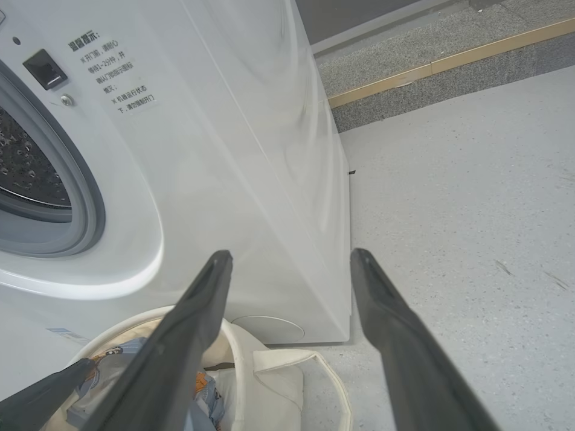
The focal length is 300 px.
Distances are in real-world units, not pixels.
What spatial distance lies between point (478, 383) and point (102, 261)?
1.698 ft

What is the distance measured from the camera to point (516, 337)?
0.40 meters

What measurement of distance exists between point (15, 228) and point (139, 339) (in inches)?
9.06

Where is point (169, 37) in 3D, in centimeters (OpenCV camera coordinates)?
(-7.0, -10.5, 17.5)

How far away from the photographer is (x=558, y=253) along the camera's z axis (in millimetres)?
443

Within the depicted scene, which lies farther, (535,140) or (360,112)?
(360,112)

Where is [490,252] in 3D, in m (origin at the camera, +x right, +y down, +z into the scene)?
(0.336, 0.062, 0.489)

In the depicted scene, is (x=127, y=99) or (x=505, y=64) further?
(x=505, y=64)

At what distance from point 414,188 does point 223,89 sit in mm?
540

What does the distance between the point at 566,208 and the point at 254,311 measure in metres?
0.54

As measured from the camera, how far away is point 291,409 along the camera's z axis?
39.0 cm

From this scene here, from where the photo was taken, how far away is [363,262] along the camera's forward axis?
9.6cm

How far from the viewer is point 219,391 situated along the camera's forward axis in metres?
0.42

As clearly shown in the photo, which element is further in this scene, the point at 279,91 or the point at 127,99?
the point at 279,91

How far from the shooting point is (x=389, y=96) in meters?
0.83

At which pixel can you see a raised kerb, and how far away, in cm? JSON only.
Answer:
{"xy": [449, 66], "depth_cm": 76.0}

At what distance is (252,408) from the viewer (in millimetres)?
279

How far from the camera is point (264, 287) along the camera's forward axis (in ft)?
1.16
